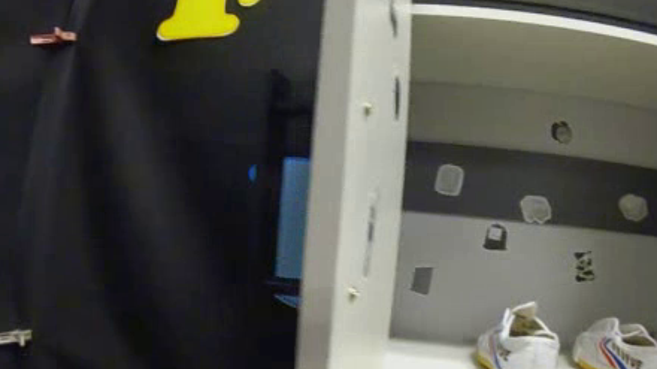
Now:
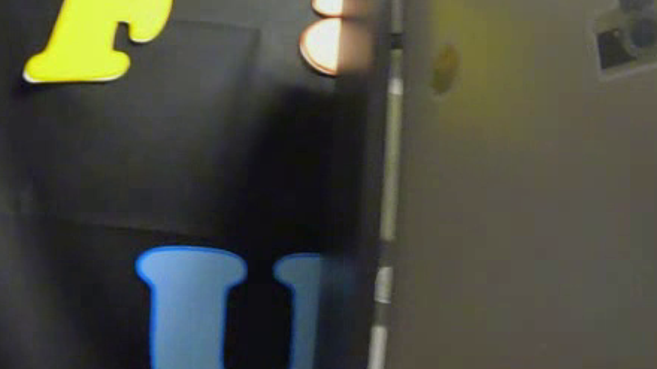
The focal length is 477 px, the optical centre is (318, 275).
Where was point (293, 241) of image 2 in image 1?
hidden
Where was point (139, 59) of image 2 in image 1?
[247, 18]
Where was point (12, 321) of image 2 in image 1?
[148, 225]
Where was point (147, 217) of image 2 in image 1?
[261, 144]
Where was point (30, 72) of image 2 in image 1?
[161, 33]
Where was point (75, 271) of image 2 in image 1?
[202, 183]
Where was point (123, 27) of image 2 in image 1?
out of view
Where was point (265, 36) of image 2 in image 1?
out of view
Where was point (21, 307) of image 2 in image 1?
[156, 213]
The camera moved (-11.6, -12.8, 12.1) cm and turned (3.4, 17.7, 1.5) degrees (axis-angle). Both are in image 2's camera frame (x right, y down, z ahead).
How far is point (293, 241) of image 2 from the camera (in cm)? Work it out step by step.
Match in image 1: hidden, so can't triangulate
Depth ≈ 69.3 cm
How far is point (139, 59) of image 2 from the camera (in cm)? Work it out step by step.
Match in image 1: (247, 18)
Lens distortion: too large to triangulate
Depth ≈ 64.1 cm
